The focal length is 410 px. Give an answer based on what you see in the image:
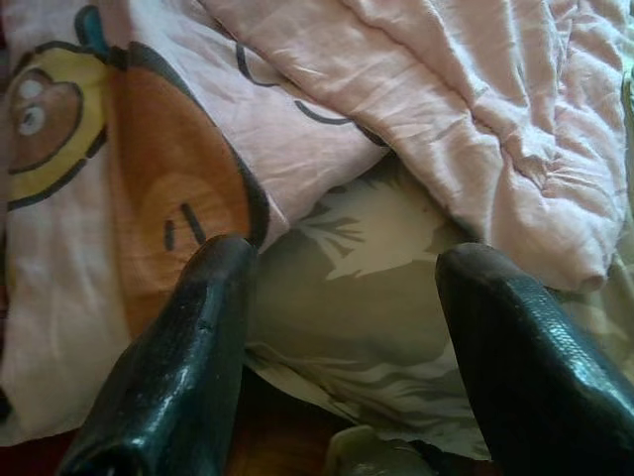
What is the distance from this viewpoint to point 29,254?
0.16 metres

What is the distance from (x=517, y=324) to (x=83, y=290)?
0.16m

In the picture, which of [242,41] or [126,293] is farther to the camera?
[242,41]

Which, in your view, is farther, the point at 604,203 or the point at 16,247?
the point at 604,203

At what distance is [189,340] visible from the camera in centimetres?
6.0

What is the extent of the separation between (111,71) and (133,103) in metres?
0.02

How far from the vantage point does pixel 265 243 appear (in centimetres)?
18.0

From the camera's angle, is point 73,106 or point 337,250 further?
point 337,250

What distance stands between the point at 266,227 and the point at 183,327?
113 millimetres

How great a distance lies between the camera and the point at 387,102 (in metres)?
0.20

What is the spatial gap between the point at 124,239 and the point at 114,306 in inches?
1.07

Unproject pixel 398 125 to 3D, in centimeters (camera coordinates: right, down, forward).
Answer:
(4.0, -5.4, 19.3)

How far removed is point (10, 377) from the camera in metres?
0.15

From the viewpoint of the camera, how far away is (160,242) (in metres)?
0.16

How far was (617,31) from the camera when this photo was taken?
0.27 meters

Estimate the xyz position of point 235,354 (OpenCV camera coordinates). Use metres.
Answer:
(-0.016, 0.023, 0.077)

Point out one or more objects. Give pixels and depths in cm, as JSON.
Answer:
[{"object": "leaf-patterned bed sheet", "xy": [367, 297], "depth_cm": 22.0}]

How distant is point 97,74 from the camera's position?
17.4cm
